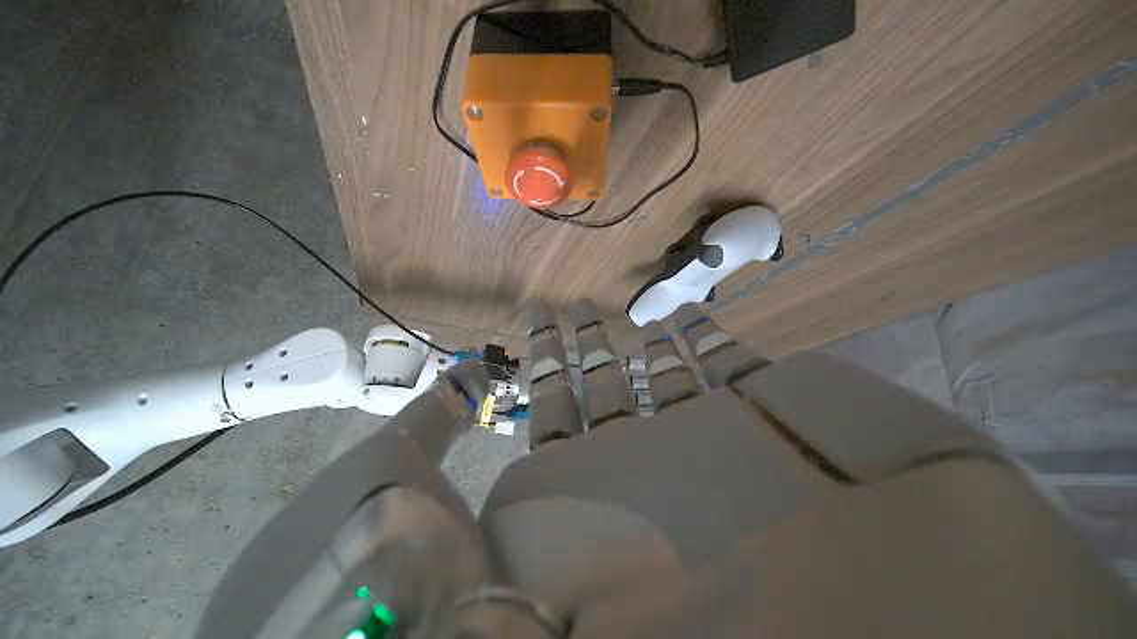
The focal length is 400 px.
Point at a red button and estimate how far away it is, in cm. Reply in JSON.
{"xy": [539, 176], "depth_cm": 22.1}
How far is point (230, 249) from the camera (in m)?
0.82
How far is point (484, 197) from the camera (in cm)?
37.3
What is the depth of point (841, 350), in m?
0.63
